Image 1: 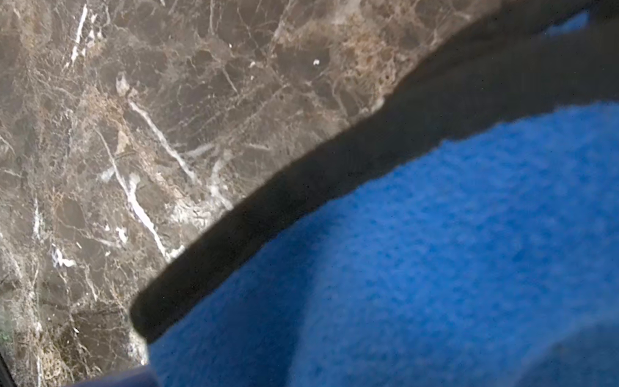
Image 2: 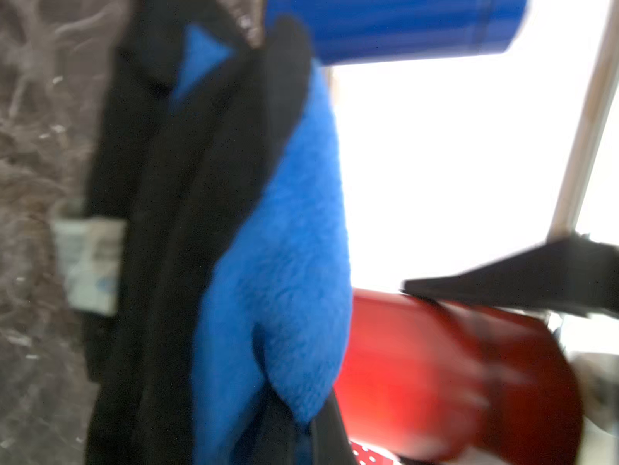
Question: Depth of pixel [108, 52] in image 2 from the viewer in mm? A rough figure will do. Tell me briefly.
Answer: About 132 millimeters.

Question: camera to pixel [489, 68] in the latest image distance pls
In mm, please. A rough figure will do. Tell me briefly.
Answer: Approximately 435 millimeters.

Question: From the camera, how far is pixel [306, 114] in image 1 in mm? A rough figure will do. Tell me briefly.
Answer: Somewhere near 200 millimeters.

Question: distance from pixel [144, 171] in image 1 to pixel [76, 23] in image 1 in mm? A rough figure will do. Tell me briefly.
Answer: ~141 millimeters

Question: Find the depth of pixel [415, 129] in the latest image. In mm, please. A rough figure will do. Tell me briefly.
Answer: Roughly 488 millimeters.

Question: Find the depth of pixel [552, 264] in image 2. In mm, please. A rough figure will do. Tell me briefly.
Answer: 80 millimeters, roughly.

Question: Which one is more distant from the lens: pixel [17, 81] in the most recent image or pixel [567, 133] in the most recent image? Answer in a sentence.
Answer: Pixel [567, 133] in the most recent image is deeper.

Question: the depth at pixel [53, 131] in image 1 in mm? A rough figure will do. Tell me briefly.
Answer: About 325 millimeters from the camera.

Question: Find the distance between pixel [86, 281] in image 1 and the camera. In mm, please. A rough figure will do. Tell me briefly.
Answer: Roughly 280 millimeters from the viewpoint.

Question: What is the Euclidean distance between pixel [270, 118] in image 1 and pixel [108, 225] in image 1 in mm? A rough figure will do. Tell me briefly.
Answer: 140 millimeters

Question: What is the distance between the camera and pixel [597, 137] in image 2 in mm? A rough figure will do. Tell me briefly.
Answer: Roughly 385 millimeters.

